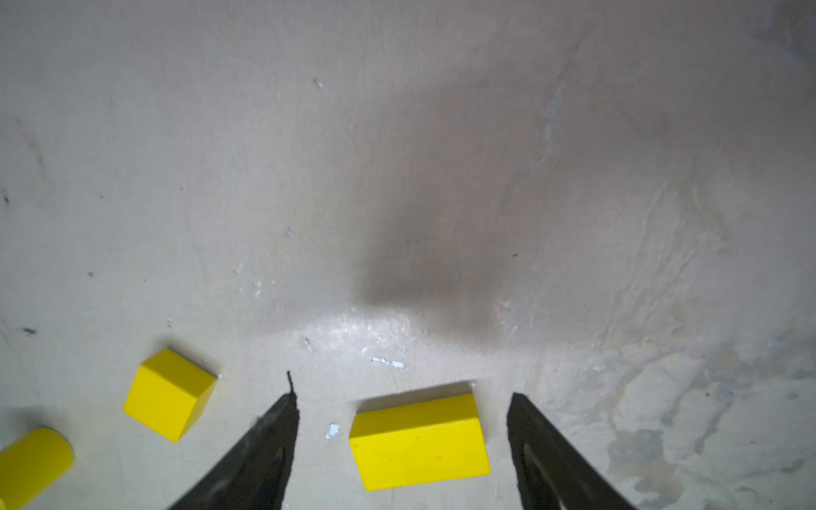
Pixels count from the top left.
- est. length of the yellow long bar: 6.0cm
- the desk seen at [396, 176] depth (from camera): 11.8cm
